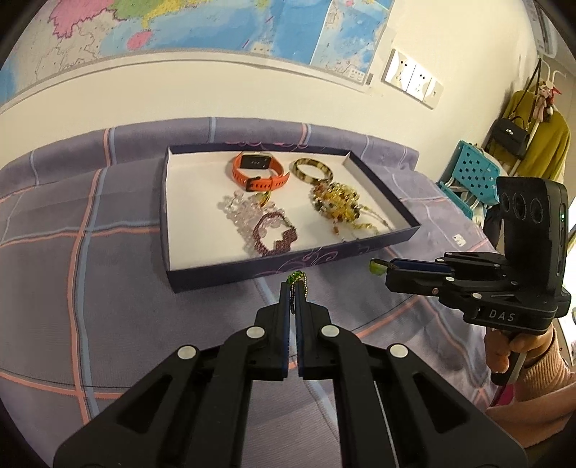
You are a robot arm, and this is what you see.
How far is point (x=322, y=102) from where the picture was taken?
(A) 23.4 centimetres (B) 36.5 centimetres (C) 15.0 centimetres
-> B
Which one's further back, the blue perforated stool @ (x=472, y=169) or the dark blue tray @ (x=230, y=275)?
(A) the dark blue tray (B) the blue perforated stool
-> B
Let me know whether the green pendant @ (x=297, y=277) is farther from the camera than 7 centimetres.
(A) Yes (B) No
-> A
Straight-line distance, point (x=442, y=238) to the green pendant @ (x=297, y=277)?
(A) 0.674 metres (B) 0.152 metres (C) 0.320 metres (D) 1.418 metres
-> C
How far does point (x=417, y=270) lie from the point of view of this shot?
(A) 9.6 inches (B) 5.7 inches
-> B
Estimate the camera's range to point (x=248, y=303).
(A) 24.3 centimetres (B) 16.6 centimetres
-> B
